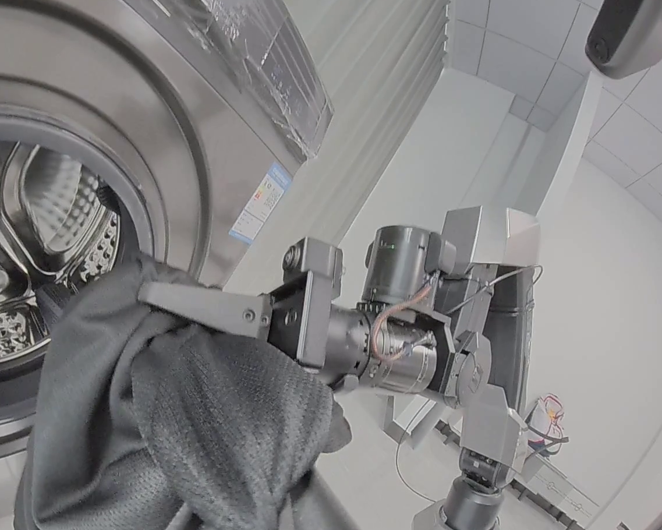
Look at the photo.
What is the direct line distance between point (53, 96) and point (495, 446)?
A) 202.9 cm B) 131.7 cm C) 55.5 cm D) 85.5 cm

C)

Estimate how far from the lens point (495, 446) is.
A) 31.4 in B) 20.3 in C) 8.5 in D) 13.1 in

D)

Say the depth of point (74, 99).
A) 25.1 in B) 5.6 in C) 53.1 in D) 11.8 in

B)

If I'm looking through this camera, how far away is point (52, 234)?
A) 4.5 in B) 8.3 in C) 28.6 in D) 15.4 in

D)

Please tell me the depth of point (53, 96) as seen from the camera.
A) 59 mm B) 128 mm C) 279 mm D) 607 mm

B)

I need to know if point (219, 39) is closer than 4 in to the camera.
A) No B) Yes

A)

